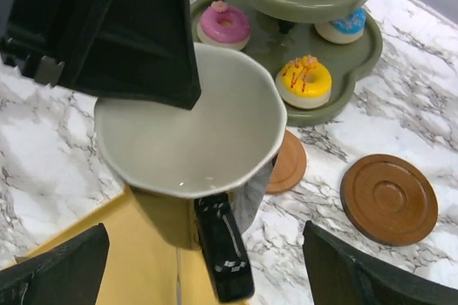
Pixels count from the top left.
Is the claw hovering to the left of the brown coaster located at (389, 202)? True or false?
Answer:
True
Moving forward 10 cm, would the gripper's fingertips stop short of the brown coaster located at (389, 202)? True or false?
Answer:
True
